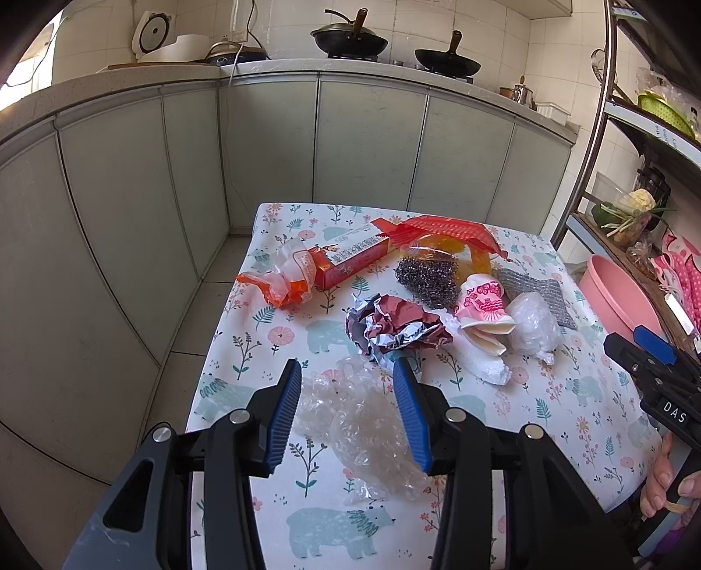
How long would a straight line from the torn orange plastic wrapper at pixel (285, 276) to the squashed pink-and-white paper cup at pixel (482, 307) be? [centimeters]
18.3

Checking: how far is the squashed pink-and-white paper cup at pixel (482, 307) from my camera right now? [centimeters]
23.1

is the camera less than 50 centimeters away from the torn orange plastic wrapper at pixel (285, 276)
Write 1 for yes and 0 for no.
1

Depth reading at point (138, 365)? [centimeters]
49.9

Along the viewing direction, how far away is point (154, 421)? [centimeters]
52.8

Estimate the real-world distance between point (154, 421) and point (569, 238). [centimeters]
173.3

